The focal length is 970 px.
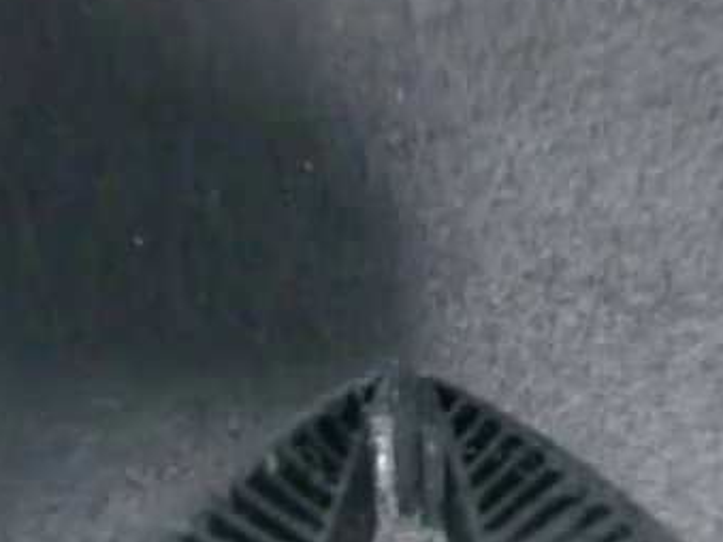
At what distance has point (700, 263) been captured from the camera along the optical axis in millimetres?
149

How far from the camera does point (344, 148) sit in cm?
15.2

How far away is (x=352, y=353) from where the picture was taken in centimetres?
15.3

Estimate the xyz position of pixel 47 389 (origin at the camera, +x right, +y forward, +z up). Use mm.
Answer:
(-48, 156, -18)

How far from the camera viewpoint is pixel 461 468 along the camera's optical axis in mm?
107

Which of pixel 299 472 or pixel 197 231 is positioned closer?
pixel 299 472

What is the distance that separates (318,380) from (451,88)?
5.0cm

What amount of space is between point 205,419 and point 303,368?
17mm

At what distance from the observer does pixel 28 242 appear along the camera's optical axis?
15.6 cm

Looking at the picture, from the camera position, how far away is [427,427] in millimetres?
117

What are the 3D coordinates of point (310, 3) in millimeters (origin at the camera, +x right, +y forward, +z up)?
(-8, 152, 42)

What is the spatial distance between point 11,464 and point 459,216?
78 mm

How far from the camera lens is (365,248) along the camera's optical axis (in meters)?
0.152

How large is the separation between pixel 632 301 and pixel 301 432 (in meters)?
0.063

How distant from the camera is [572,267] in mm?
150

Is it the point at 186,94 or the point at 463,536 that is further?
the point at 186,94

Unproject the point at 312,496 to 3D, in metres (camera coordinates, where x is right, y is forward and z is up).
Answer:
(-0.005, 0.107, -0.024)

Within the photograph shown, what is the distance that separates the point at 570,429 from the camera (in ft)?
0.495

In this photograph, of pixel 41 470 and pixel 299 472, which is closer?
pixel 299 472

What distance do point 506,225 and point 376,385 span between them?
0.038 m
